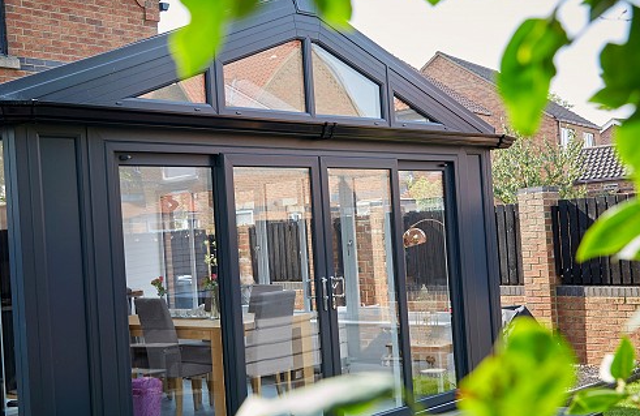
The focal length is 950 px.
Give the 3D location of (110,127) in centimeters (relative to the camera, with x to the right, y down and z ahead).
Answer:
(-123, -47, 560)

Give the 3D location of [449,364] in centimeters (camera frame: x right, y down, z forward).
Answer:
(106, 129, 785)

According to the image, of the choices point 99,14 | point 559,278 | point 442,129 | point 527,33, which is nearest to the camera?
point 527,33

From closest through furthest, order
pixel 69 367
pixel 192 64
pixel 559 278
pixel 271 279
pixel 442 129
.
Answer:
pixel 192 64 < pixel 69 367 < pixel 271 279 < pixel 442 129 < pixel 559 278

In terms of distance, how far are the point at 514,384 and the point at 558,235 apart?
11.1m

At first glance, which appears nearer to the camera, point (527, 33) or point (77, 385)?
point (527, 33)

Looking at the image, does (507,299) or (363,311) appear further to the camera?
(507,299)

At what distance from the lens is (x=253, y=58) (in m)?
6.52

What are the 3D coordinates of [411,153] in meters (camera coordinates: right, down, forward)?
(0.73, -0.43, 7.59)

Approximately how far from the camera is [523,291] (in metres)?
11.3

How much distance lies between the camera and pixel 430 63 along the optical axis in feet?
121

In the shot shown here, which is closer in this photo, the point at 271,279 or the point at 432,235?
the point at 271,279

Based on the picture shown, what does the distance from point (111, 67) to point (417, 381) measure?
3.55 m

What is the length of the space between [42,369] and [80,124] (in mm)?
1400

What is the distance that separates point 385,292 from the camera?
735 cm

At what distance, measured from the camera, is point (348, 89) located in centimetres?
715

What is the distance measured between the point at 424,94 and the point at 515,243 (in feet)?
14.3

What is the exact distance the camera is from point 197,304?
6.12 metres

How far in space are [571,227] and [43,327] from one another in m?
7.32

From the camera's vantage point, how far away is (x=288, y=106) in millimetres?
6658

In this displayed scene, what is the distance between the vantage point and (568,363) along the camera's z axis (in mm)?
386

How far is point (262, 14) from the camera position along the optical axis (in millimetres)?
6641

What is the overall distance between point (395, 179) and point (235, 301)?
1.83 m
